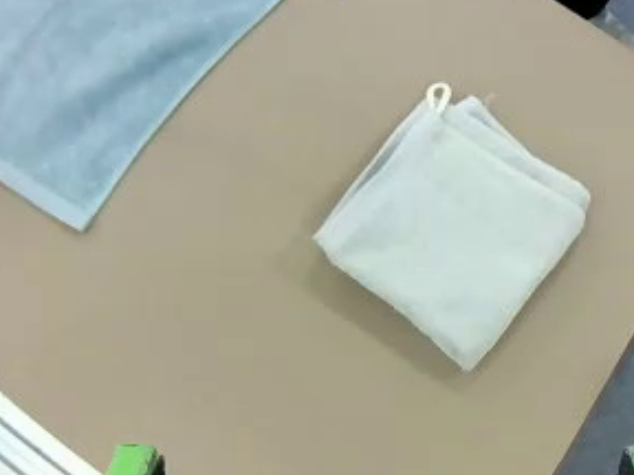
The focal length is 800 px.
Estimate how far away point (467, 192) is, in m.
0.665
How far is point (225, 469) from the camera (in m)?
0.609
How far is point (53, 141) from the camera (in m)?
0.667
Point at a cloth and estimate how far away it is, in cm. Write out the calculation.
Position in the image: (454, 221)
Edge pixels: (375, 158), (535, 286)
Apparent size = sqrt((535 - 375)^2 + (286 - 158)^2) = 205 px
Physical size ≈ 17.1 cm
Depth = focal length * physical size / apparent size = 800 * 17.1 / 205 = 66.7 cm
